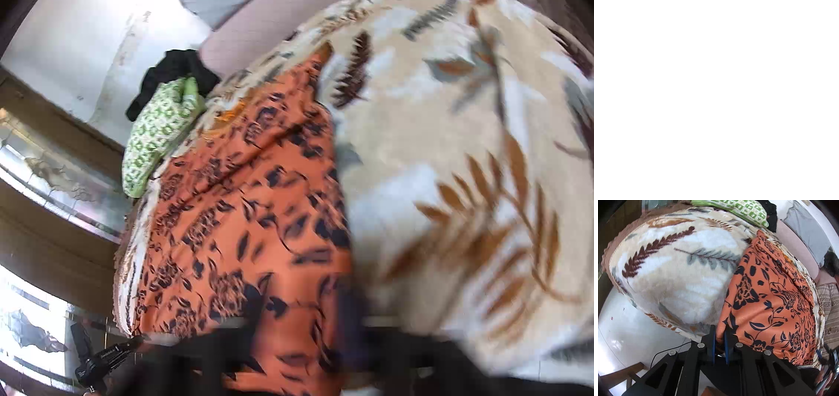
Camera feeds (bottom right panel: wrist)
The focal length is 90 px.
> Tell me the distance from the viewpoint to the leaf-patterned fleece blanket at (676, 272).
147 mm.
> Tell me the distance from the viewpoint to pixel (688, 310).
149 mm.
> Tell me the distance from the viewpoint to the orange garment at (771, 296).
173 mm.
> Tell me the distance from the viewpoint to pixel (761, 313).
147 mm.
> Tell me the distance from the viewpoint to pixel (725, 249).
194 mm.
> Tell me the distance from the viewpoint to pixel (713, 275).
161 mm.
